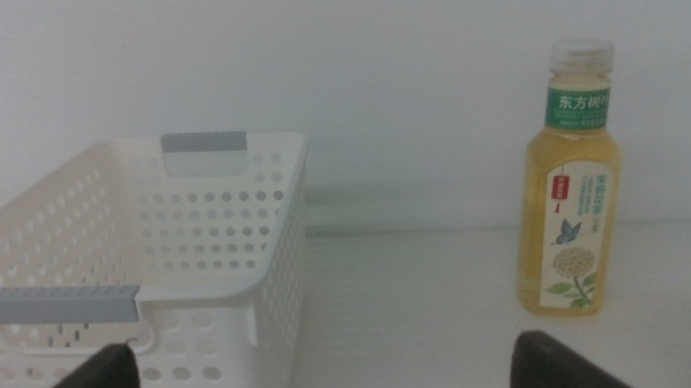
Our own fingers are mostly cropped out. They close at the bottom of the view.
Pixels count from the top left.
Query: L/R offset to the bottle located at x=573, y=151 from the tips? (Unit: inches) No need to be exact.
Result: right: 7 in
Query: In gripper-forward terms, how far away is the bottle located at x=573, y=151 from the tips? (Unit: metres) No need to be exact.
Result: about 0.32 m
